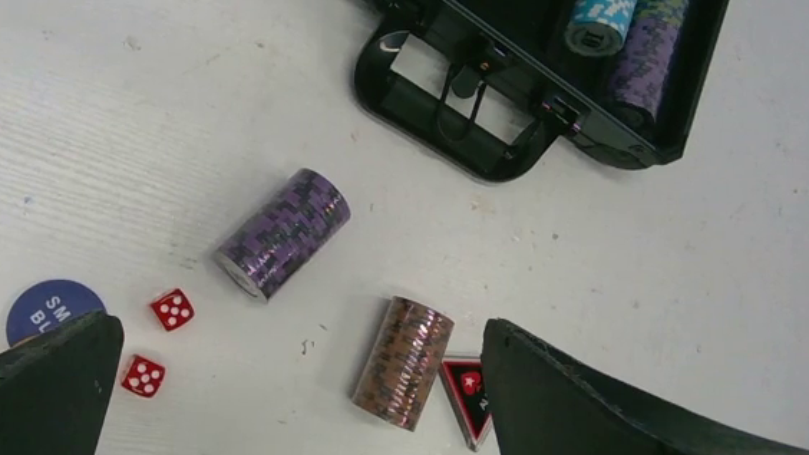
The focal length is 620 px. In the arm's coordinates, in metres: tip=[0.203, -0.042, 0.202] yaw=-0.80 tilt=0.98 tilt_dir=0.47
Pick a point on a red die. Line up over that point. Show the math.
Red die: at (172, 307)
Spot straight below the gripper: (166, 298)
Gap right in the picture: about 0.004 m
Gap up in the picture: about -0.005 m
Picture right, in the arm's axes = (cos(yaw), sin(yaw)) = (cos(-0.80), sin(-0.80)) = (0.697, -0.717)
Picture up, in the arm's axes = (-sin(yaw), cos(yaw)) = (0.717, 0.697)
Move = gap right * picture right + gap up * picture up = 0.004 * (0.697, -0.717) + (-0.005) * (0.717, 0.697) = (-0.001, -0.006) m
New position = tip + move = (0.203, -0.042) + (-0.001, -0.006) = (0.202, -0.048) m
Length of the move = sqrt((-0.001)^2 + (-0.006)^2) = 0.006 m
Lined up to begin with (within 0.02 m)? 0.006 < 0.02, so yes
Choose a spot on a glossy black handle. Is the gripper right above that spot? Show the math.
Glossy black handle: at (392, 95)
Spot straight below the gripper: (166, 298)
Gap right in the picture: about 0.124 m
Gap up in the picture: about 0.118 m
Picture right, in the arm's axes = (cos(yaw), sin(yaw)) = (cos(-0.80), sin(-0.80)) = (0.697, -0.717)
Picture up, in the arm's axes = (-sin(yaw), cos(yaw)) = (0.717, 0.697)
Move = gap right * picture right + gap up * picture up = 0.124 * (0.697, -0.717) + 0.118 * (0.717, 0.697) = (0.171, -0.007) m
New position = tip + move = (0.203, -0.042) + (0.171, -0.007) = (0.374, -0.049) m
Length of the move = sqrt(0.171^2 + (-0.007)^2) = 0.171 m
Lined up (within 0.02 m)? 0.171 >= 0.02, so no
